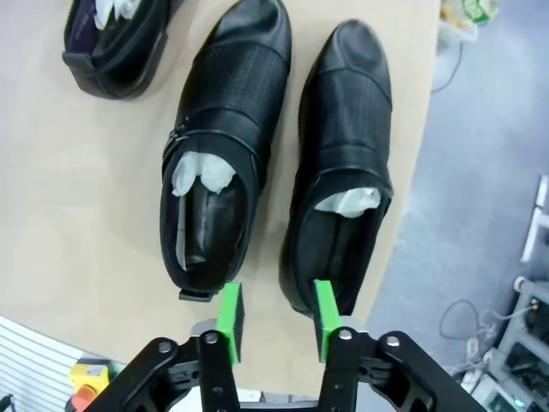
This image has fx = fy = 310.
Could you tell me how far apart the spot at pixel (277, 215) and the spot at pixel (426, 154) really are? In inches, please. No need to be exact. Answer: 46
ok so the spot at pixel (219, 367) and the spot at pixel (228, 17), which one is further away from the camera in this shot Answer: spot at pixel (228, 17)
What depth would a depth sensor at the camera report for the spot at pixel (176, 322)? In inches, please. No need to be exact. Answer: 13
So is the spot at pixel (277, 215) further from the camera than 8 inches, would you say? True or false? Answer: true
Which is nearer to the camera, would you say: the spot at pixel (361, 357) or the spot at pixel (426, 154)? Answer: spot at pixel (361, 357)
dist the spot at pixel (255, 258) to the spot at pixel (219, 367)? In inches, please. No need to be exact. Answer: 9
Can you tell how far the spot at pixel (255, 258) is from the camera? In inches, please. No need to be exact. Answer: 12
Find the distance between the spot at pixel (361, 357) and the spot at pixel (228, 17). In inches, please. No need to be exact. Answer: 11
